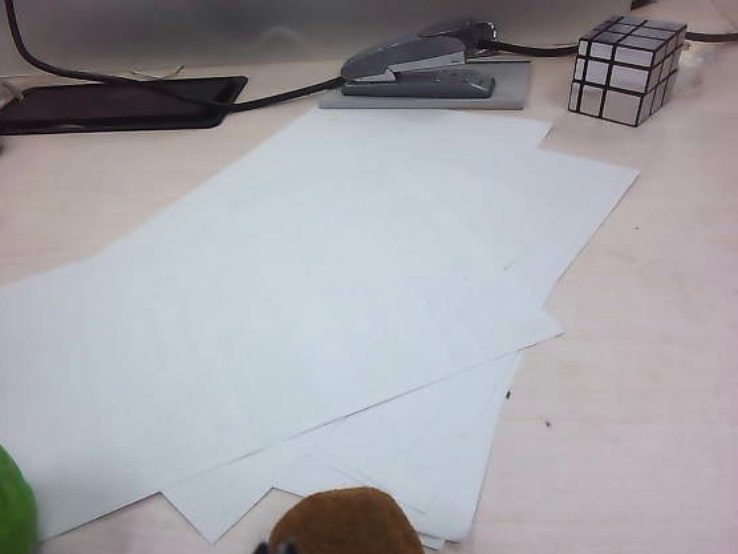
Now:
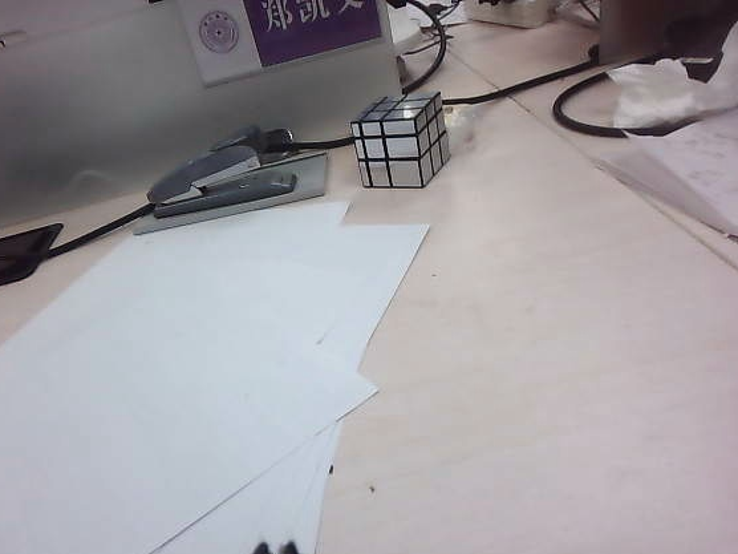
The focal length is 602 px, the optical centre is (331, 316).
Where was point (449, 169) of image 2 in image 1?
[666, 112]
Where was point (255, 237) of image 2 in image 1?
[445, 139]
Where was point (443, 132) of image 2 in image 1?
[674, 70]
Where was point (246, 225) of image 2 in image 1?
[435, 124]
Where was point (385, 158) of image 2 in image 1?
[604, 86]
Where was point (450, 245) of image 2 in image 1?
[658, 199]
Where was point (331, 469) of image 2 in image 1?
[508, 394]
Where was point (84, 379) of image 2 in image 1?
[271, 244]
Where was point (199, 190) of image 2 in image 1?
[394, 75]
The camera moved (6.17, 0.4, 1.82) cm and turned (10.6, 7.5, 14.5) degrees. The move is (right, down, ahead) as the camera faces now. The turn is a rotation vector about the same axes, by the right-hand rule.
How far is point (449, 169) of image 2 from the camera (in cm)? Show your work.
Match in image 1: (666, 112)
Lens distortion: small
Corrected for the turn = (666, 112) rotated by (-10.6, -7.5, -14.5) degrees = (515, 178)
Disparity in x = 515 - 449 = 66 px
Pixels from centre = 515 - 331 = 184 px
Depth = (focal length * move right - pixels from centre * move ahead) / disparity = (602 * 6.17 - 184 * 1.82) / 66 = (3714.34 - 334.88) / 66 = 3379.46 / 66 = 51.2 cm
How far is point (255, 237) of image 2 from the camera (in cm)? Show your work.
Match in image 1: (445, 139)
Lens distortion: small
Corrected for the turn = (445, 139) rotated by (-10.6, -7.5, -14.5) degrees = (331, 244)
Disparity in x = 331 - 255 = 76 px
Pixels from centre = 331 - 331 = 0 px
Depth = (focal length * move right - pixels from centre * move ahead) / disparity = (602 * 6.17 - 0 * 1.82) / 76 = (3714.34 - 0) / 76 = 3714.34 / 76 = 48.9 cm
